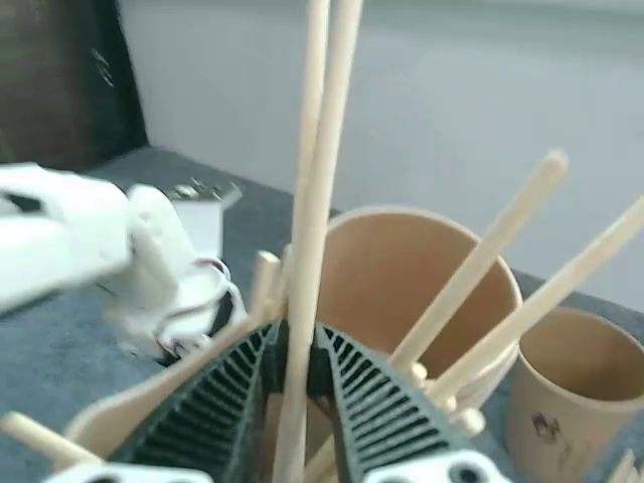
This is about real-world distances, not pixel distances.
**Please give distance of the spot at pixel (271,380) from the spot at pixel (138,443).**
About 36 mm, straight-line.

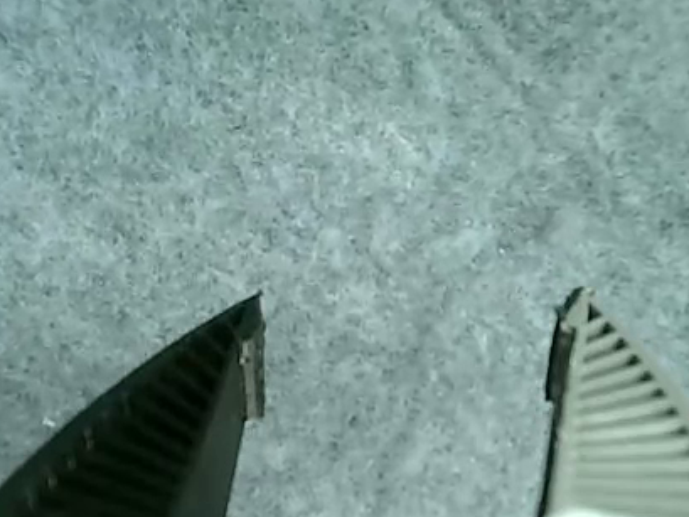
**Please give distance of the spot at pixel (213,79) from the spot at pixel (538,426).**
About 97 mm, straight-line.

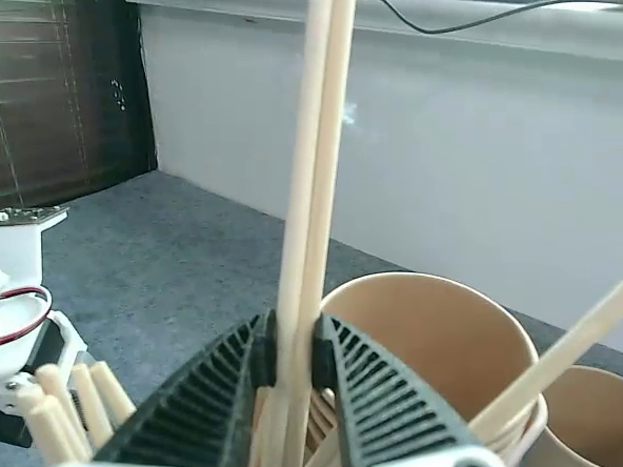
**Please give distance of the spot at pixel (581,81) from the spot at pixel (236,386).**
About 394 mm, straight-line.

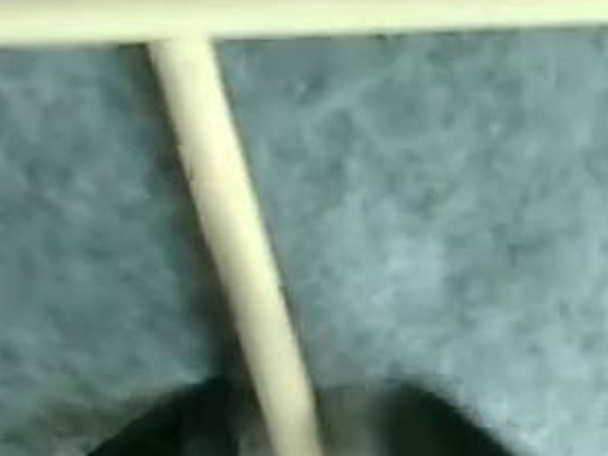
**Please give distance of the spot at pixel (38,20) from the spot at pixel (335,126).**
About 34 mm, straight-line.

